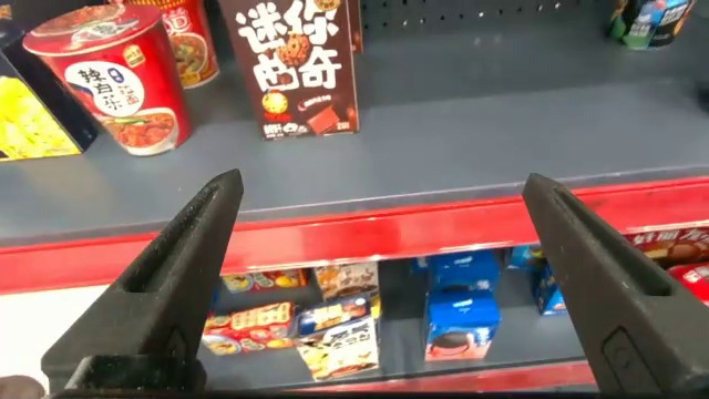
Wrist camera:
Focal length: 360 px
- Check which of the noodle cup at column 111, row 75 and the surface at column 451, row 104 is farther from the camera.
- I think the surface at column 451, row 104.
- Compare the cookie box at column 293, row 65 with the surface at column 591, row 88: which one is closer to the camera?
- The cookie box at column 293, row 65 is the nearer one.
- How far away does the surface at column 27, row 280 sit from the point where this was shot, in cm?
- I'd estimate 26 centimetres.
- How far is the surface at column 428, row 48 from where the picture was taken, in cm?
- About 42 centimetres.
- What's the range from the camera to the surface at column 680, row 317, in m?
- About 0.08 metres from the camera.
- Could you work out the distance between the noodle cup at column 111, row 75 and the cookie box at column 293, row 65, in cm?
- That's roughly 13 centimetres.
